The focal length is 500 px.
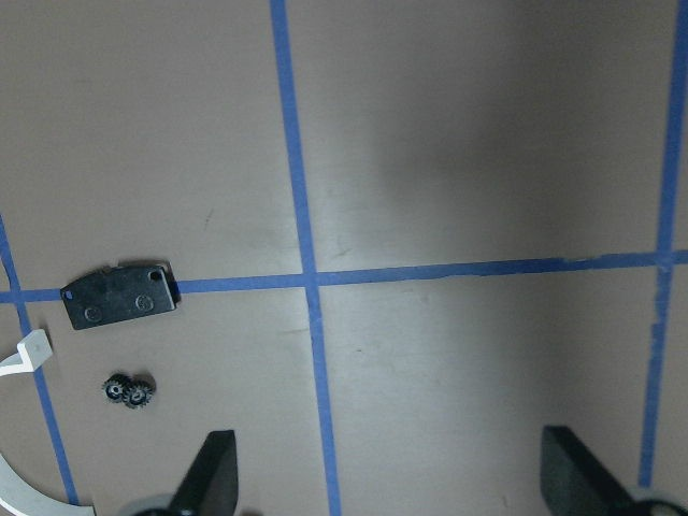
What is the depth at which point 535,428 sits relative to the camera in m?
0.37

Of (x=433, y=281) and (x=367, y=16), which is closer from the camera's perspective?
(x=367, y=16)

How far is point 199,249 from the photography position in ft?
1.21

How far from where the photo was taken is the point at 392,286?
0.36m

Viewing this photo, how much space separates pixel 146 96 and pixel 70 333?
0.20 metres

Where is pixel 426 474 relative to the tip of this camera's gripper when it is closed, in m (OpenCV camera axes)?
(0.051, 0.114, 0.237)

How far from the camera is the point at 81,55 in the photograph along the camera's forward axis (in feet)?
1.11

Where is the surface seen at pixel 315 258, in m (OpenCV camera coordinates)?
(-0.023, -0.001, 0.359)

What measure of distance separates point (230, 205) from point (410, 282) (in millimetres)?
139

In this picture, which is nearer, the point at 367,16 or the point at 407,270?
the point at 367,16

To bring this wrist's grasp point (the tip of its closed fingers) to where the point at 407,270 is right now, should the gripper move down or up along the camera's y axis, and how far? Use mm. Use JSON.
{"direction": "up", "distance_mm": 50}

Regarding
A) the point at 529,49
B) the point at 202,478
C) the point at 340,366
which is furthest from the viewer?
the point at 340,366

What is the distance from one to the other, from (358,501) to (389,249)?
0.22 metres

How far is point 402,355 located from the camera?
0.37 meters

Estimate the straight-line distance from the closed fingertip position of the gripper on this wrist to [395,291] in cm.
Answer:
20.2

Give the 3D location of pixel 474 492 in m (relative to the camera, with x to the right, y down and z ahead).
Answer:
(0.102, 0.185, 0.397)

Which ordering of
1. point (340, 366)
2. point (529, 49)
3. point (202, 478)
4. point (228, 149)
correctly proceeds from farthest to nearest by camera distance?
1. point (340, 366)
2. point (228, 149)
3. point (529, 49)
4. point (202, 478)

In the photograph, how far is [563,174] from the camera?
1.058ft

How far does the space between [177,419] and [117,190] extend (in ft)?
0.62

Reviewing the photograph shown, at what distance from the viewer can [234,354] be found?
388 mm

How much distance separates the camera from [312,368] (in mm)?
383

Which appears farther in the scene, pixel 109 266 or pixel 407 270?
pixel 109 266

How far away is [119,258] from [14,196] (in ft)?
0.30

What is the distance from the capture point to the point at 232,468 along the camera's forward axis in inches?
5.60

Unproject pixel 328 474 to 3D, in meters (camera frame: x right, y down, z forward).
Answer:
(-0.015, 0.176, 0.408)

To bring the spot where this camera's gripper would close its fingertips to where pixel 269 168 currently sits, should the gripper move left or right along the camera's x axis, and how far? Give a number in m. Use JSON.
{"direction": "left", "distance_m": 0.066}

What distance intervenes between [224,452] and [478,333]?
0.856ft
